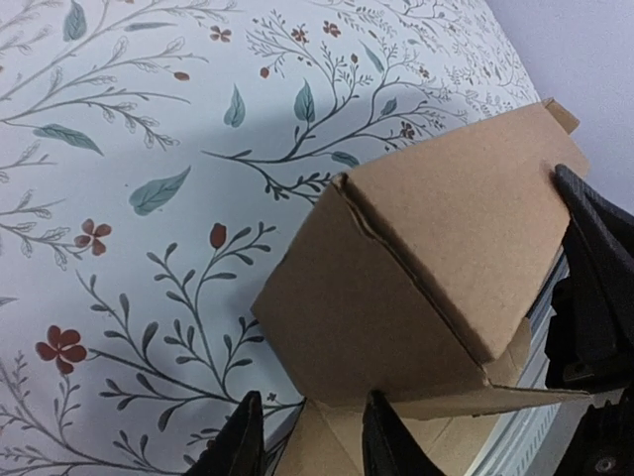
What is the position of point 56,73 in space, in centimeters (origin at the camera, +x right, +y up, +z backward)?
(-12.1, 7.5, -11.5)

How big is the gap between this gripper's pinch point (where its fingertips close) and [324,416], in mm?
69

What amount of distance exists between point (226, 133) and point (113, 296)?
0.09 metres

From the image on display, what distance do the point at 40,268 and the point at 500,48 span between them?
659 mm

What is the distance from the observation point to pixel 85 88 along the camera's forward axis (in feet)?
0.40

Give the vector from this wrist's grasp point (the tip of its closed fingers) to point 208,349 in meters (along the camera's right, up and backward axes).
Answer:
(-0.044, 0.004, -0.038)

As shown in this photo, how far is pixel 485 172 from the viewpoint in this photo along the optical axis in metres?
0.09

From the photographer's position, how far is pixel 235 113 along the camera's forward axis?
0.16 m

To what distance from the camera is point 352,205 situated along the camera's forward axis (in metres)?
0.07

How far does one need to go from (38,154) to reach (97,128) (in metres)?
0.03

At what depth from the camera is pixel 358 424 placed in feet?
0.52

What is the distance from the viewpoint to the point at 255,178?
0.16 meters

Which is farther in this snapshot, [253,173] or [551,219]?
[253,173]

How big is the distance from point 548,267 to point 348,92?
17.6 centimetres

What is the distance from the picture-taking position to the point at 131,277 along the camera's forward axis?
0.396 ft

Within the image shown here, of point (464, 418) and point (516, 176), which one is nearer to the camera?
point (516, 176)

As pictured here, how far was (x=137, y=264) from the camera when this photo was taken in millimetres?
123

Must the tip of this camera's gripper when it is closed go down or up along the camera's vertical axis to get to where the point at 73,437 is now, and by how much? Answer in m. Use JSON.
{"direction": "down", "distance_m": 0.026}

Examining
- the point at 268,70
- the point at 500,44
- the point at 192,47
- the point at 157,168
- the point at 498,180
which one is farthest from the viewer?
the point at 500,44

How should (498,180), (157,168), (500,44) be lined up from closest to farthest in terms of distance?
(498,180) → (157,168) → (500,44)

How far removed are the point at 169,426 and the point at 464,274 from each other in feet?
0.41

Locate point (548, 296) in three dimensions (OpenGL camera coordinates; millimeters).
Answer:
(280, -75, -333)

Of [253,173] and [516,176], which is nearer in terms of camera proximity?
[516,176]

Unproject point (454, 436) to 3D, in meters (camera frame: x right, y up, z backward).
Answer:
(0.096, -0.140, -0.190)

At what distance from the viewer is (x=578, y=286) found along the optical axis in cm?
10.6

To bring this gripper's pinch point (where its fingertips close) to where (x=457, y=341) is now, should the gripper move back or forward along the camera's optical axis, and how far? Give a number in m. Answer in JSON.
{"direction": "back", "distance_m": 0.033}

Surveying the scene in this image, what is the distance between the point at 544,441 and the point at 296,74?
17.30 inches
